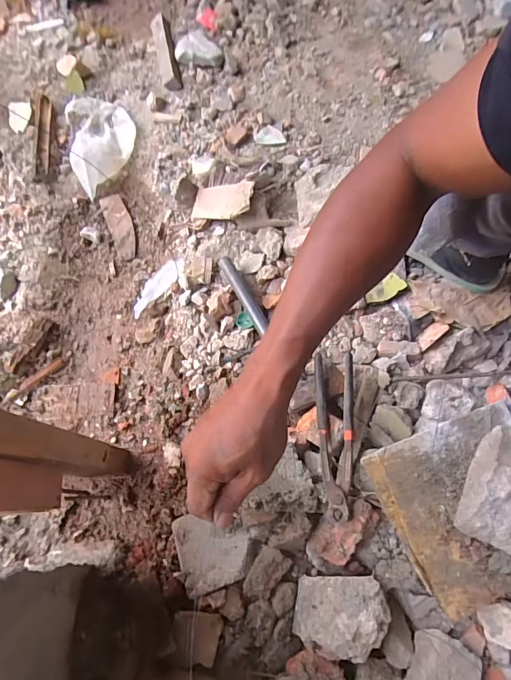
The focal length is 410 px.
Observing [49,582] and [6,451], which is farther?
[49,582]

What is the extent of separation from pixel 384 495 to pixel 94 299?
55.5cm

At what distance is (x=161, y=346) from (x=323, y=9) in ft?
2.890

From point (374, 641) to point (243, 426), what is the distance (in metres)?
0.320

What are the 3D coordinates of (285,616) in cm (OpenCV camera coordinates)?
(4.1, 34.8, 50.1)

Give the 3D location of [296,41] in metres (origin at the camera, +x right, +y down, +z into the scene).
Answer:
(0.100, -0.662, 0.907)

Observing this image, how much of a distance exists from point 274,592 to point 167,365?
0.346 meters

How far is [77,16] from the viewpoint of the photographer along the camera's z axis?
92.3 centimetres

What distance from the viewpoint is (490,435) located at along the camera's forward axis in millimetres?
471

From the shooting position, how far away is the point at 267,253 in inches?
26.42

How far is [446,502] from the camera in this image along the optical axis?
0.467 meters

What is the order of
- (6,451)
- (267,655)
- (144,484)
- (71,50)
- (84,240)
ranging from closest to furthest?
1. (6,451)
2. (267,655)
3. (144,484)
4. (84,240)
5. (71,50)

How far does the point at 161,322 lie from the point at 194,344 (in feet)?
0.251

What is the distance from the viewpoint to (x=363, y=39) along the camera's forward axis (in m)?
0.907

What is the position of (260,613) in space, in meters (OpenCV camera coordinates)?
(0.010, 0.344, 0.505)

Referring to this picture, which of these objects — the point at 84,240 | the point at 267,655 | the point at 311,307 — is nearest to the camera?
the point at 311,307

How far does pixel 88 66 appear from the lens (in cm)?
87.1

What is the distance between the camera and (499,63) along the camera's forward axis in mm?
230

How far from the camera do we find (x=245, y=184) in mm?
687

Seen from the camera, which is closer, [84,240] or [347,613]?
[347,613]

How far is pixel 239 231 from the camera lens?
69.8cm

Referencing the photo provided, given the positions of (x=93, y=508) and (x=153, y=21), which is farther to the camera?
(x=153, y=21)

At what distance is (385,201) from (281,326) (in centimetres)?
12.9
